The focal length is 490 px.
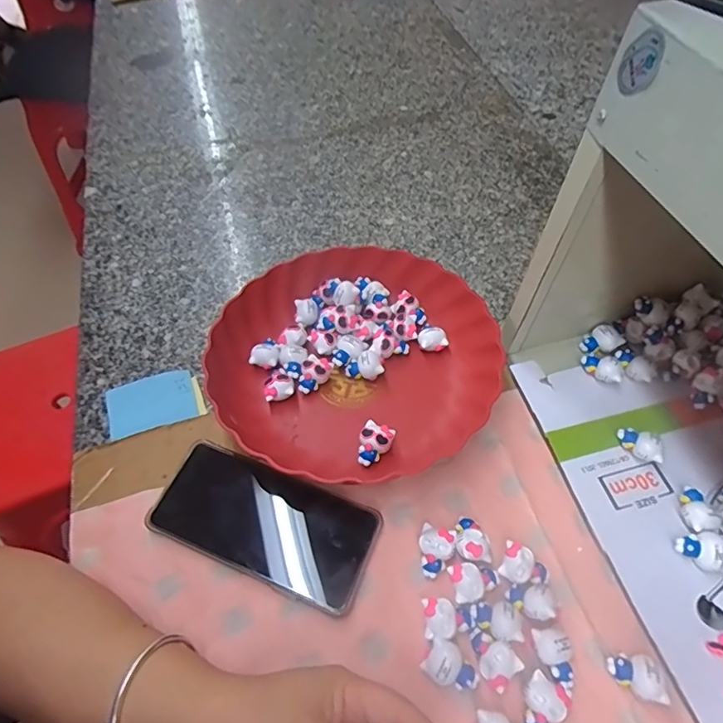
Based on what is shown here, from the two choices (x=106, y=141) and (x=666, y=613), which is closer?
(x=666, y=613)

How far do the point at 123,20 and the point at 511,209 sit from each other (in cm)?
75.2

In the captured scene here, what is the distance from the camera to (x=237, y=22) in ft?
2.708

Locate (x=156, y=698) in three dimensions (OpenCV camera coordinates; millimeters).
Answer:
(-108, 178, 258)

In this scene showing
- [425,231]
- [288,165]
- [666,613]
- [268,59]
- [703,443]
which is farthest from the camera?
[268,59]

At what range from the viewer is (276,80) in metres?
0.737

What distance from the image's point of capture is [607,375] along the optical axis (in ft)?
1.356

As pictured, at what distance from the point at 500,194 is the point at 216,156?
362 mm

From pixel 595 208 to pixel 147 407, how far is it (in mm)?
384

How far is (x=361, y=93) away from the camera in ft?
2.332

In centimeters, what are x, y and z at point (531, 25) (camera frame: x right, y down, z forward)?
(27.4, -54.4, 80.3)

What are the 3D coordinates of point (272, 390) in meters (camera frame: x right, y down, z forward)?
(-0.076, 0.025, 0.421)

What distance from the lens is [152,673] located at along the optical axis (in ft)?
0.876

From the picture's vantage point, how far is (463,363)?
1.433ft

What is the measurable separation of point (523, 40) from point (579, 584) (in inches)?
31.30

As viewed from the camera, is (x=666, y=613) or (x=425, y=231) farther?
(x=425, y=231)

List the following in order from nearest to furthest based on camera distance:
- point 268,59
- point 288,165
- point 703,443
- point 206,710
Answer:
1. point 206,710
2. point 703,443
3. point 288,165
4. point 268,59

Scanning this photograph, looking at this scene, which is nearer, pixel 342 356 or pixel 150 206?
pixel 342 356

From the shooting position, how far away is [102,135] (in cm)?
64.6

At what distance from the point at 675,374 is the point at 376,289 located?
0.272m

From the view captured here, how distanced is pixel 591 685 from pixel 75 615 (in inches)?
12.87

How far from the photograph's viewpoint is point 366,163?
24.59 inches

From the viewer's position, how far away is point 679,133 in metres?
0.227
